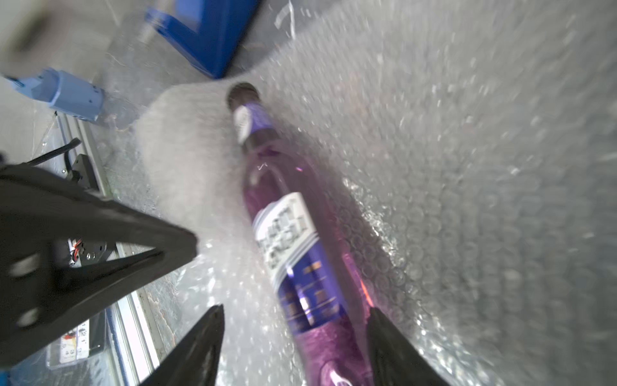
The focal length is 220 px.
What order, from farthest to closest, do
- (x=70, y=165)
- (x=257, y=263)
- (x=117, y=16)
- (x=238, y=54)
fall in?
(x=117, y=16) > (x=70, y=165) > (x=238, y=54) > (x=257, y=263)

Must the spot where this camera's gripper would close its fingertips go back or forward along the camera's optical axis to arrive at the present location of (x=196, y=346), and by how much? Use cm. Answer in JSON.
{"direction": "back", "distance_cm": 2.7}

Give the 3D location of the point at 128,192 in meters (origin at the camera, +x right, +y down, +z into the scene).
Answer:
(-0.244, -0.001, 0.309)

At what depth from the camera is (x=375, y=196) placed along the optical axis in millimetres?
160

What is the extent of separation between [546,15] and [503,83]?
0.042 m

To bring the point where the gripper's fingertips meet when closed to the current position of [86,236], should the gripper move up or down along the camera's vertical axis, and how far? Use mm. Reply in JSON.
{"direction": "up", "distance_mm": 33}

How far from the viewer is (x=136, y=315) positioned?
0.261m

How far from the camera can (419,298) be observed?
0.456ft

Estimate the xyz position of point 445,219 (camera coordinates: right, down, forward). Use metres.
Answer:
(0.094, 0.015, 0.138)

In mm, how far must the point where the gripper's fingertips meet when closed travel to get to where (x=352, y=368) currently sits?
36

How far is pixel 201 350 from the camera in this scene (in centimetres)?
6.8

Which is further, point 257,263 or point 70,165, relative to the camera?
point 70,165

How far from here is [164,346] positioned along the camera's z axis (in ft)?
0.779

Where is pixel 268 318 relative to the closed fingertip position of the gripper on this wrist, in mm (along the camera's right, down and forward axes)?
(-26, 49, 90)

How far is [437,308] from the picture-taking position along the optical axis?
13.4 centimetres

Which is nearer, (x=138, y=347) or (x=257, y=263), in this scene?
(x=257, y=263)

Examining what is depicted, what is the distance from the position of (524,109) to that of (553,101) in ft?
0.041

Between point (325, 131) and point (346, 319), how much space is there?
0.435ft

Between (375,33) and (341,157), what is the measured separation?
0.099m

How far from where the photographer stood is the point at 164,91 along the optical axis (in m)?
0.304

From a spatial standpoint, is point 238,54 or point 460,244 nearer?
point 460,244

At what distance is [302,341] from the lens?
11.1 centimetres

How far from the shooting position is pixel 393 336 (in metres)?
0.077

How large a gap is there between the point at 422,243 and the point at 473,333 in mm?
52

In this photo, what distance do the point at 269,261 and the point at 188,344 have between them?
0.058 meters

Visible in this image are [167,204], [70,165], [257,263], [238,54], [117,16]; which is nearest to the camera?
[257,263]

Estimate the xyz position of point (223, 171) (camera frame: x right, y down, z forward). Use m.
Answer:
(-0.082, -0.021, 0.233)
